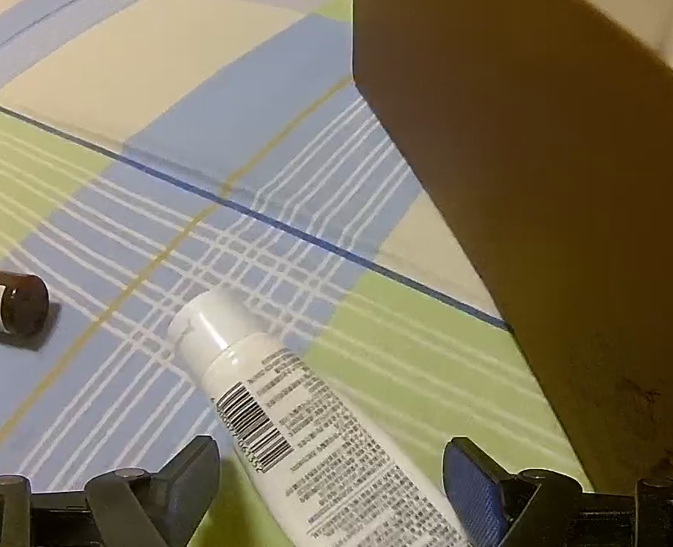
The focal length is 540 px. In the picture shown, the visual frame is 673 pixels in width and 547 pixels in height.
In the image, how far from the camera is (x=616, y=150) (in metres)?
0.113

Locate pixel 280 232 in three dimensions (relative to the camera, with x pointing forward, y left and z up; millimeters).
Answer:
(224, 23, 17)

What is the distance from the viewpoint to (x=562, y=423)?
0.166m

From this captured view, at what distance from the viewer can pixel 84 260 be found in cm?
21.6

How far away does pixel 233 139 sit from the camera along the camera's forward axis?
0.263 metres

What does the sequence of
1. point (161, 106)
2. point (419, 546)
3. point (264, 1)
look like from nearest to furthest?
point (419, 546), point (161, 106), point (264, 1)

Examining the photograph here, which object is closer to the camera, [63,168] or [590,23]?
[590,23]

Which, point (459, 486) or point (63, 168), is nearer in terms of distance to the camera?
point (459, 486)

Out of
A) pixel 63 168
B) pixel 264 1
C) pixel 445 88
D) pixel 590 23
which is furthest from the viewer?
pixel 264 1

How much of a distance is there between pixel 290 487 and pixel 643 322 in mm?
104

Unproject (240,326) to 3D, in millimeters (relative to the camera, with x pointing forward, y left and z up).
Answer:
(163, 29, -16)

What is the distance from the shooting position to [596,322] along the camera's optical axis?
138 mm

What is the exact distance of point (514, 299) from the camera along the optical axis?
0.184 meters

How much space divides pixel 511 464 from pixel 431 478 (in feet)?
0.087

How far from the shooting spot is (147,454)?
0.537 feet

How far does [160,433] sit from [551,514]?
0.428 ft

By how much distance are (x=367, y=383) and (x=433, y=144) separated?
0.323 feet

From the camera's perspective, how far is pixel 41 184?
248 mm

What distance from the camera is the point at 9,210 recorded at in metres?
0.238

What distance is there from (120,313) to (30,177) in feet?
0.373

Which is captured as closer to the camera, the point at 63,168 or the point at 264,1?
the point at 63,168

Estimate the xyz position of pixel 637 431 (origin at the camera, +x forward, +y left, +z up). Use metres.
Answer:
(0.127, -0.080, -0.041)

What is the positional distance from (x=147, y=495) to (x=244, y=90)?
24.6cm
